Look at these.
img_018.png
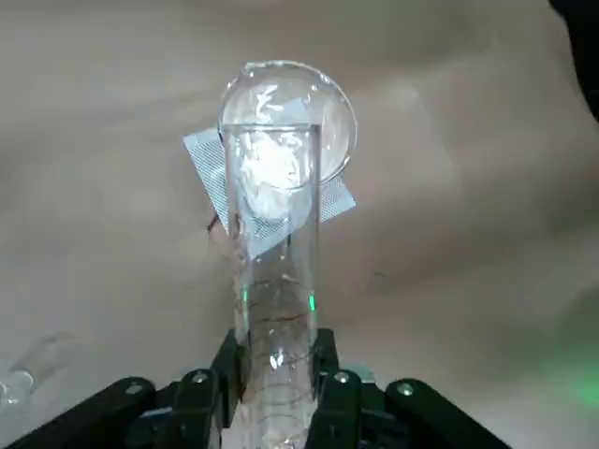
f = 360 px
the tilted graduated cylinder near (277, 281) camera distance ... 13.7 cm.
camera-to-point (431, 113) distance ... 55.8 cm.
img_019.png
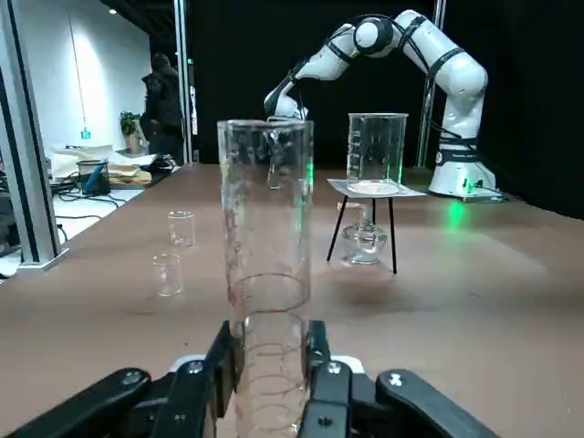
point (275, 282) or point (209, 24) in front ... Point (275, 282).
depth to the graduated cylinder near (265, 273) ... 12.1 cm.
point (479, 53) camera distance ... 126.6 cm.
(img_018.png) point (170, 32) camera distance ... 50.2 cm.
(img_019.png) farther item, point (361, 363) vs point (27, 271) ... Point (27, 271).
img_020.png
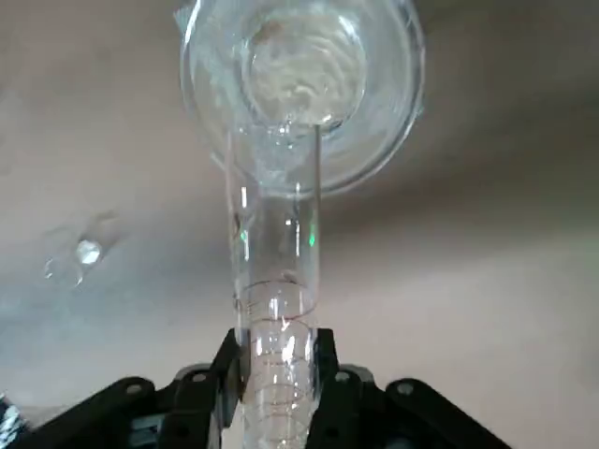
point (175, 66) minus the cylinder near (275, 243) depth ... 22.4 cm.
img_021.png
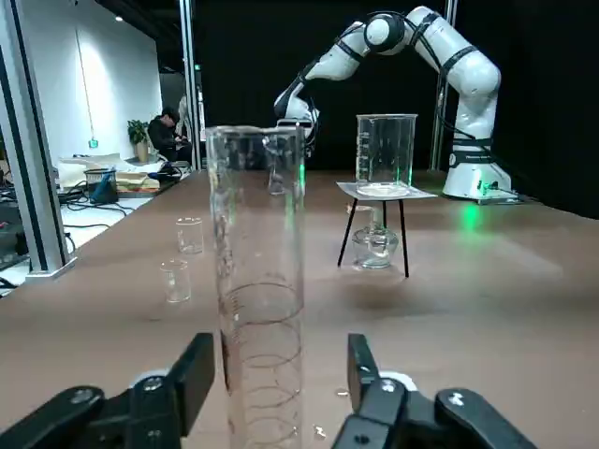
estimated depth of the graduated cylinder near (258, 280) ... 12.7 cm.
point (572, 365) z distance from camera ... 36.8 cm.
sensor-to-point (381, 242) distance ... 61.3 cm.
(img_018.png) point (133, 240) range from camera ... 43.8 cm.
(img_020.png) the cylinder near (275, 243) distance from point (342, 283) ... 33.4 cm.
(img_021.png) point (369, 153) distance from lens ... 55.0 cm.
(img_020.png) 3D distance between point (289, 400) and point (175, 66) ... 33.8 cm.
